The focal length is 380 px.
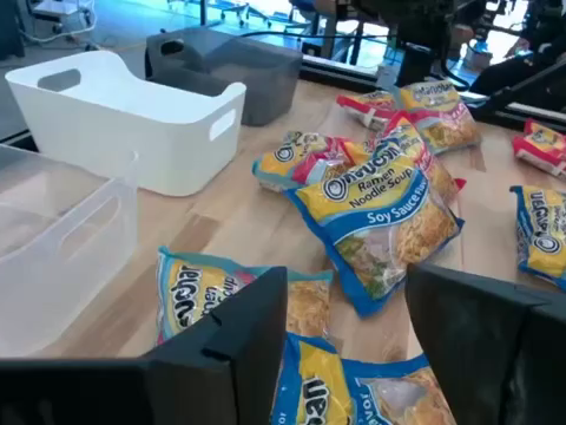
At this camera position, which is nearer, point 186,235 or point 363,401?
point 363,401

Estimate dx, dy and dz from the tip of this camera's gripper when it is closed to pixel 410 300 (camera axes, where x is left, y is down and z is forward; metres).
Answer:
(-0.016, 0.003, -0.009)

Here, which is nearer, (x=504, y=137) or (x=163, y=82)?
(x=163, y=82)

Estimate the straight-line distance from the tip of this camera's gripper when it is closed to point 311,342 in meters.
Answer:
0.132

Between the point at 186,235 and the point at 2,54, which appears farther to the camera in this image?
the point at 2,54

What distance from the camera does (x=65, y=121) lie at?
0.365 metres

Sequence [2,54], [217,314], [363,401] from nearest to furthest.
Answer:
[217,314] → [363,401] → [2,54]

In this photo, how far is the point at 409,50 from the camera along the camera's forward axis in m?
0.661

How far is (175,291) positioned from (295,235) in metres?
0.140

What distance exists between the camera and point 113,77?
0.471 m

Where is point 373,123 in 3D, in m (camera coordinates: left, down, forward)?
(-0.138, -0.135, 0.574)

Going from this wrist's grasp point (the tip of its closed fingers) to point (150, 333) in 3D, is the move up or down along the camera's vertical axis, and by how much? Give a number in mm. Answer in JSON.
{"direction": "down", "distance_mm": 58}

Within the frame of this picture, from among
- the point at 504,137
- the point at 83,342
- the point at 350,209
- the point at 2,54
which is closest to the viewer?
the point at 83,342

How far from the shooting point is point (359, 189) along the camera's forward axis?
324 mm

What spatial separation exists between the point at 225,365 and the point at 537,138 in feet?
2.163

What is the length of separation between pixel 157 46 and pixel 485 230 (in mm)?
494

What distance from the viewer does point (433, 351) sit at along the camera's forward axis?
8.5cm

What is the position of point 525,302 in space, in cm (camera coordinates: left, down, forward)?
(-3.9, 1.4, 5.8)

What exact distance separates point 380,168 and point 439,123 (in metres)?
0.250

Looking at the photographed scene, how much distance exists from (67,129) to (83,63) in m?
0.119

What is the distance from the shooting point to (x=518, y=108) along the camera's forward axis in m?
0.701

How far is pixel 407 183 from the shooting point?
335 mm

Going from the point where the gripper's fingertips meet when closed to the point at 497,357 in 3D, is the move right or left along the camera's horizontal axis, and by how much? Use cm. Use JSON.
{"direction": "right", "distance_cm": 1.8}

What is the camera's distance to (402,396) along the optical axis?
0.221 m

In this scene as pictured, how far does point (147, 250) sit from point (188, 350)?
0.892 feet

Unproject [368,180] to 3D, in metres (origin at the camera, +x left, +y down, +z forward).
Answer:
(-0.075, -0.028, 0.331)

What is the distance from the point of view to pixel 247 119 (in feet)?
1.781
